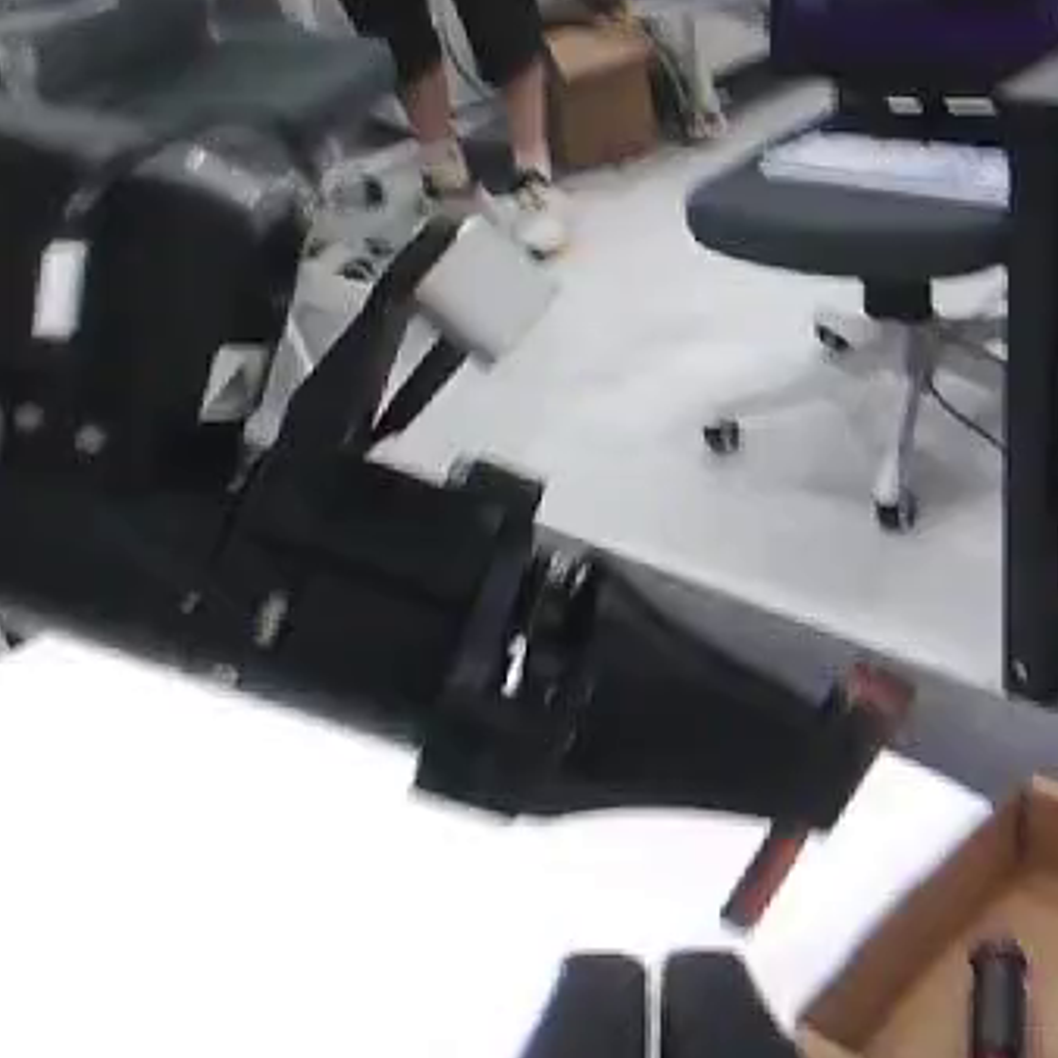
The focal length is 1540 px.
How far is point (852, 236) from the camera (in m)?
1.935
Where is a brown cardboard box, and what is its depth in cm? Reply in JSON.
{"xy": [605, 120], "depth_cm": 338.9}
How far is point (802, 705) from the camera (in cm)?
34.4
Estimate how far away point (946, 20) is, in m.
2.025
